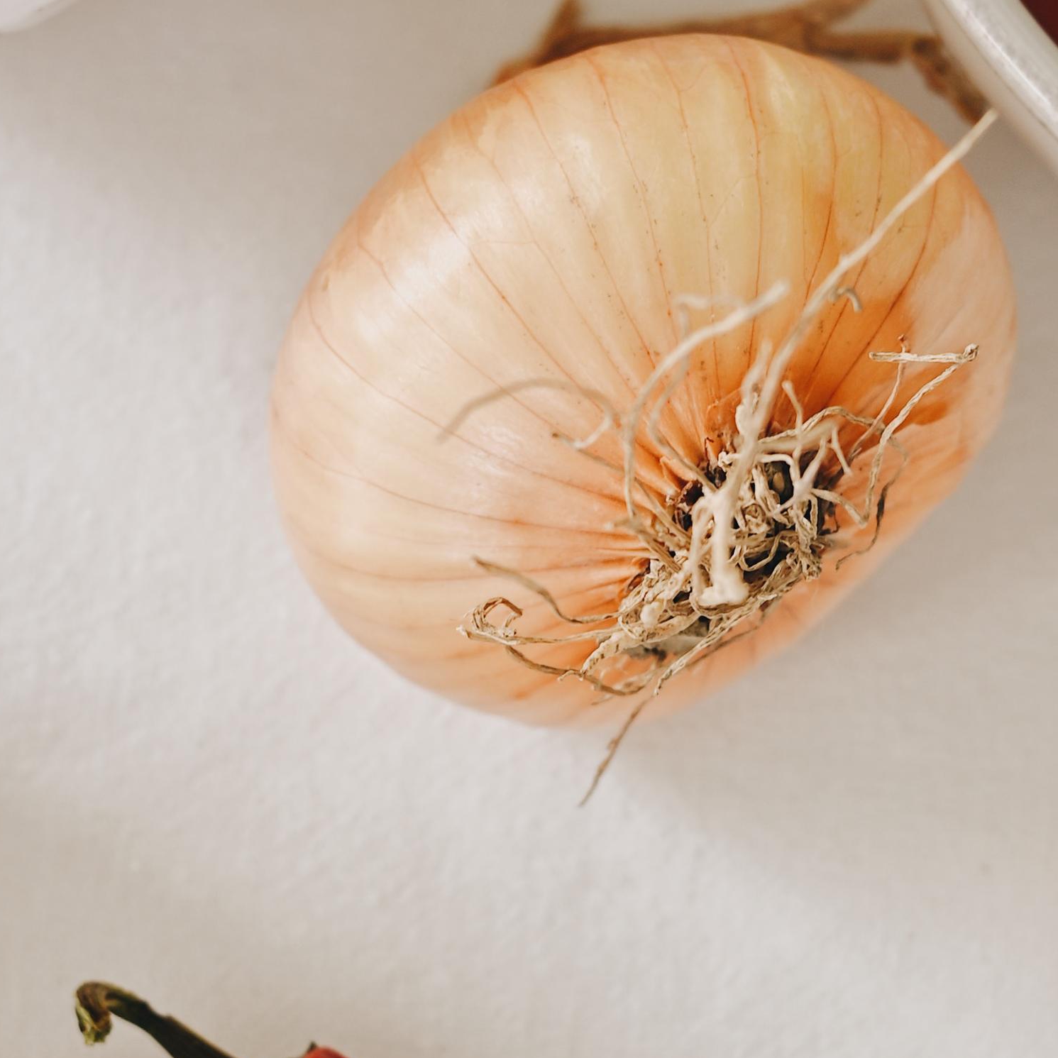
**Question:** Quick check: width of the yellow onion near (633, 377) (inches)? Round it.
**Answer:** ~3 inches

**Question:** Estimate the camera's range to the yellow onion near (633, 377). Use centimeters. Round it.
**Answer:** ~36 centimeters

